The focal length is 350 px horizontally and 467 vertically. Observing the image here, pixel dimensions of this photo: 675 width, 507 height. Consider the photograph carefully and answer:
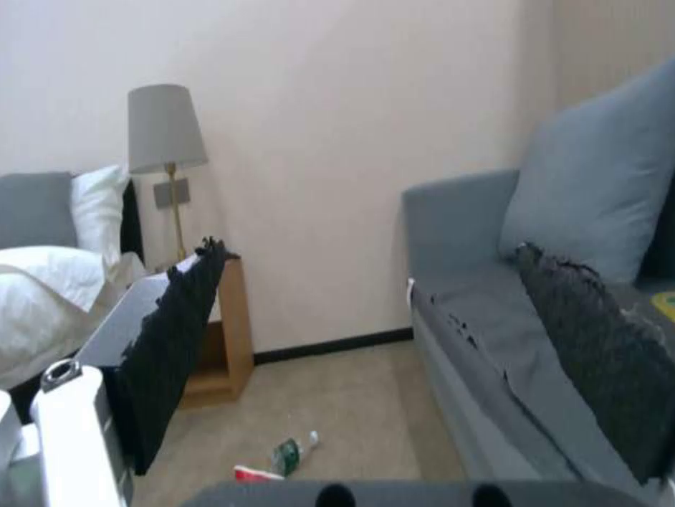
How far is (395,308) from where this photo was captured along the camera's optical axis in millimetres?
1757

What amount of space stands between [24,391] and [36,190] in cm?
71.8

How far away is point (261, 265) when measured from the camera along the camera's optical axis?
1767 millimetres

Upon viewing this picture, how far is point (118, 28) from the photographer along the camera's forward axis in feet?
5.438

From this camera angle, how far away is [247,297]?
1.776 m

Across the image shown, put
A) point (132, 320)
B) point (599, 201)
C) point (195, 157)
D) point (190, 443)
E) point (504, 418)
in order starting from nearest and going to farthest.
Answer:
point (132, 320) → point (504, 418) → point (599, 201) → point (190, 443) → point (195, 157)

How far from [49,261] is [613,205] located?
1702mm

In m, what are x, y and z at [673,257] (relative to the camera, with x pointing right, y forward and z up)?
(0.908, 0.929, -0.009)

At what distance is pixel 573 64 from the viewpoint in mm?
1507

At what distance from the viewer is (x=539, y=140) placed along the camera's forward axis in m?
1.343

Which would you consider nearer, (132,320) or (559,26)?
(132,320)

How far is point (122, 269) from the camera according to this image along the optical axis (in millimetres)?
1552

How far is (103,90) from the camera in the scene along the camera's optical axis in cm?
169.3

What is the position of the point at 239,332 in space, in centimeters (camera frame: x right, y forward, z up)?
(-45.6, 162.5, -27.5)

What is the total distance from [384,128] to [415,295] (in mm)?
694

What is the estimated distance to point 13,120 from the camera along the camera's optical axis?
1.710 m

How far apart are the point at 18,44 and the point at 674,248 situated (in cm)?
264.8

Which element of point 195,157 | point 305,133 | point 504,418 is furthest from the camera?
point 305,133

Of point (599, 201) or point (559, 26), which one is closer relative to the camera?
point (599, 201)

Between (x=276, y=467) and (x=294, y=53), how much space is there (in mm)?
1342

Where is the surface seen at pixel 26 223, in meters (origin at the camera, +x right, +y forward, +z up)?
(-1.168, 1.311, 0.085)

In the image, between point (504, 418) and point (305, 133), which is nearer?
point (504, 418)

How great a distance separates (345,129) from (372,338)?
0.795 meters
